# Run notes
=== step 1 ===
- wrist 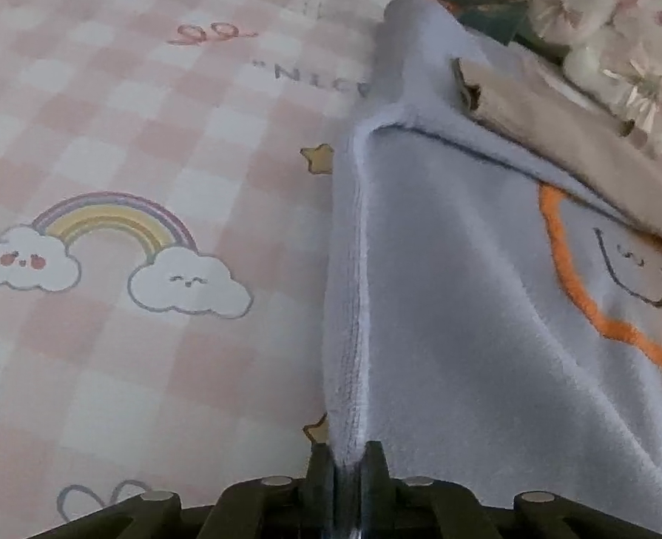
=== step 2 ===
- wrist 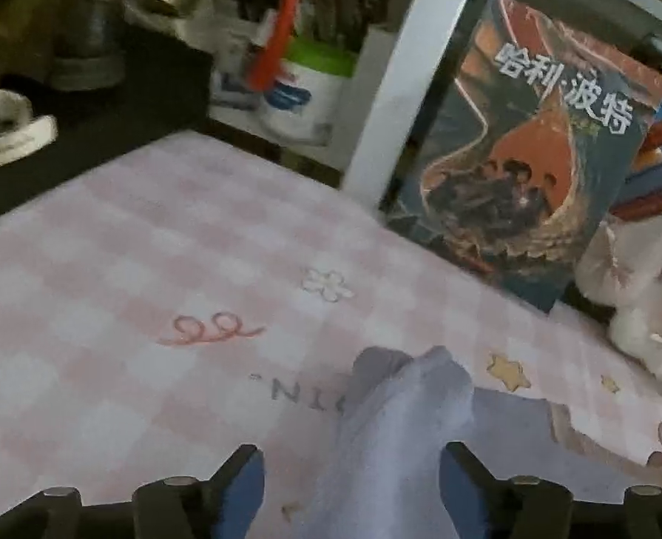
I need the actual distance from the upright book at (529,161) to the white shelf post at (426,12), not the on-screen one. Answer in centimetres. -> About 14.9 centimetres, straight-line.
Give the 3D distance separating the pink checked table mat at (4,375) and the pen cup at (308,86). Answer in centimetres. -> Best guess: 40.9 centimetres.
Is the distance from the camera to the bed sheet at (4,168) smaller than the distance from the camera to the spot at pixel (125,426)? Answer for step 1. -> no
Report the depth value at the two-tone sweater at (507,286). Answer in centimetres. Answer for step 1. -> About 22.4 centimetres from the camera.
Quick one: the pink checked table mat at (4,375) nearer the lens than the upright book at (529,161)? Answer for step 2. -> yes
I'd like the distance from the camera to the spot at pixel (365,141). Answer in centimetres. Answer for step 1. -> Estimated at 27.3 centimetres.
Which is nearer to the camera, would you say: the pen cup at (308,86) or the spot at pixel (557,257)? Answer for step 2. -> The spot at pixel (557,257).
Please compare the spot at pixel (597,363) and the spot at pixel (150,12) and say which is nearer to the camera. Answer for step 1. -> The spot at pixel (597,363) sits closer.
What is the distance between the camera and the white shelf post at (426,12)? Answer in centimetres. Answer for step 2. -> Estimated at 41.9 centimetres.
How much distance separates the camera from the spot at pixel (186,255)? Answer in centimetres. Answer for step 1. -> The spot at pixel (186,255) sits about 20.0 centimetres away.
